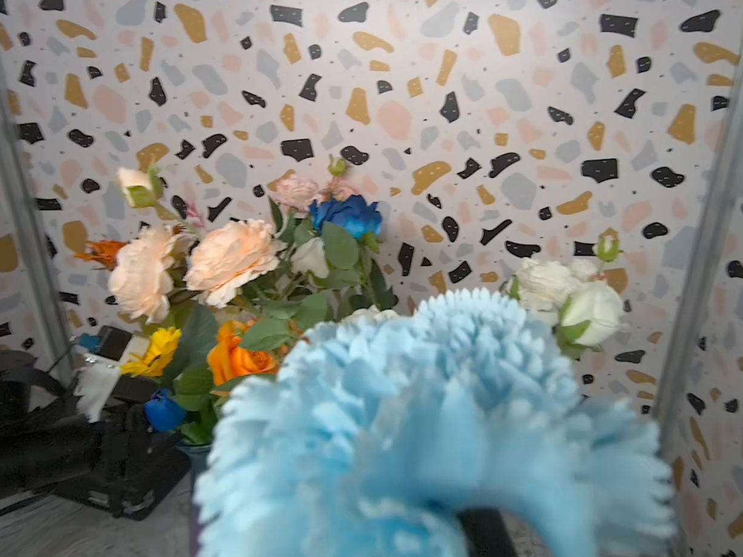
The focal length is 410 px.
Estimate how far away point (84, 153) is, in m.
0.728
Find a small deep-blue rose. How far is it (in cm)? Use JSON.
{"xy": [357, 216], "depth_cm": 44.8}
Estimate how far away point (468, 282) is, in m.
0.723
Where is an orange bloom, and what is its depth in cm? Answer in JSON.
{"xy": [233, 361], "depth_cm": 38.1}
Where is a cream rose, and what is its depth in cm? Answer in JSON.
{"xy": [233, 255], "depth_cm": 31.2}
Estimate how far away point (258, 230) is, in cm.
32.6
